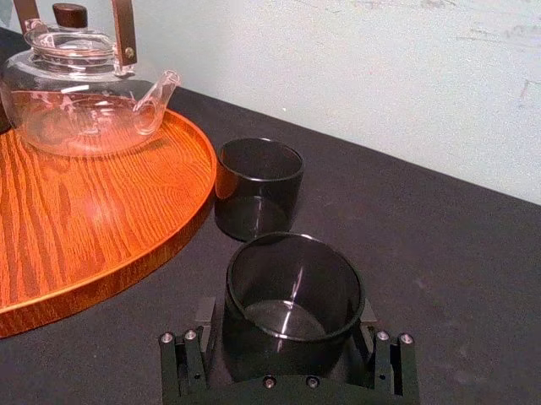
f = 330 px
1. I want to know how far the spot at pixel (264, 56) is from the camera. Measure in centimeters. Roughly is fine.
Around 45 cm
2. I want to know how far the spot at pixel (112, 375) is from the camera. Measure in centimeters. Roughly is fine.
Around 17 cm
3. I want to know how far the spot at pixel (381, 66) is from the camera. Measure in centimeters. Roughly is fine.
Around 38 cm
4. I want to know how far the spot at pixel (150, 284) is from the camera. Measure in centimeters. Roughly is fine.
Around 22 cm
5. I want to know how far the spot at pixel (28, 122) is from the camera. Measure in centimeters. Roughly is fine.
Around 29 cm
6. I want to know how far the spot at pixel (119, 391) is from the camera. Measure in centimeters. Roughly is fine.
Around 16 cm
